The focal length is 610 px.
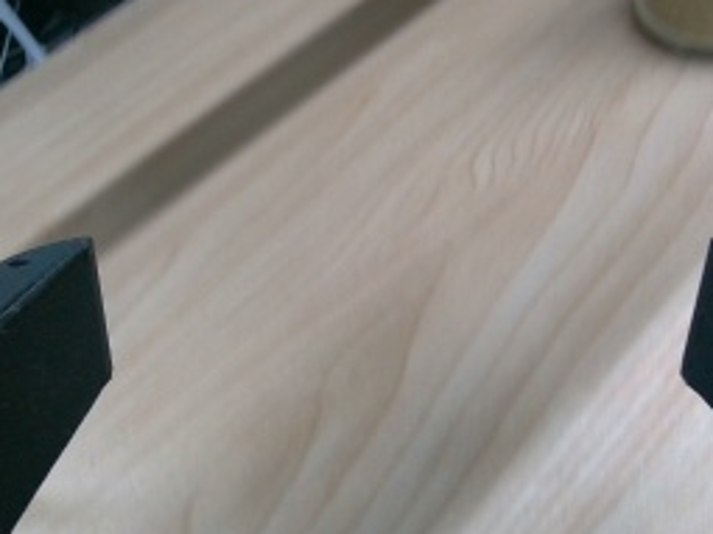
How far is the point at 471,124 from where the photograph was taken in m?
0.274

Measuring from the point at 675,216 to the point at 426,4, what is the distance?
18.7 cm

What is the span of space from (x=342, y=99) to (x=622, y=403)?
194 millimetres

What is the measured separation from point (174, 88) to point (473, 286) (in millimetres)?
226

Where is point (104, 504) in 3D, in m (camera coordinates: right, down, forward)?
(-0.090, 0.085, 0.216)

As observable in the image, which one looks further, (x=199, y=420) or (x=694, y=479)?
(x=199, y=420)

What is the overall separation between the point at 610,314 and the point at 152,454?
0.171 metres

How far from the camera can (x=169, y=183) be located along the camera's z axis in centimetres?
30.6

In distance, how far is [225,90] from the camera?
1.111 ft

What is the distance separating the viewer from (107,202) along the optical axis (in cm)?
31.0

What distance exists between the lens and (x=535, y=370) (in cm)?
20.6

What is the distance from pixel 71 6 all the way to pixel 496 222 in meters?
2.049

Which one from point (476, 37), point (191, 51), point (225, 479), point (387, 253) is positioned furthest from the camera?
point (191, 51)

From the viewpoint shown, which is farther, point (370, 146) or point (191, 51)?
point (191, 51)

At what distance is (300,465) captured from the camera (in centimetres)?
20.7

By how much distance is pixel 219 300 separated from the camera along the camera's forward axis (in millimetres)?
254

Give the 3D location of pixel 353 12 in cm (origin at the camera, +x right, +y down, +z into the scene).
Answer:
(-0.2, -14.8, 34.9)

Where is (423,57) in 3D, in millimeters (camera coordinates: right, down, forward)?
(34, -107, 309)

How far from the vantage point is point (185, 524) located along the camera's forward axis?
8.06 inches

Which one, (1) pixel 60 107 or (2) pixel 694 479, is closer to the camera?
(2) pixel 694 479

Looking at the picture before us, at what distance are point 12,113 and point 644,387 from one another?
39.7cm

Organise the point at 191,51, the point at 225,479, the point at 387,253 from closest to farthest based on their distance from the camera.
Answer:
the point at 225,479
the point at 387,253
the point at 191,51

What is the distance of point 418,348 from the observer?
0.220 m
